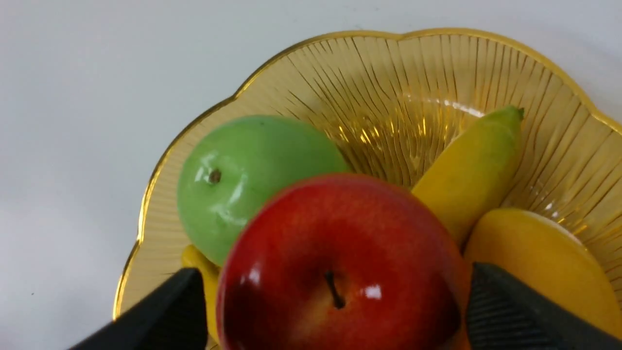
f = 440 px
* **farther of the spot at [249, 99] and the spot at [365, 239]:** spot at [249, 99]
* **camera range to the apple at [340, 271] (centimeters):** 11.1
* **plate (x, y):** [389, 72]
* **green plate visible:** No
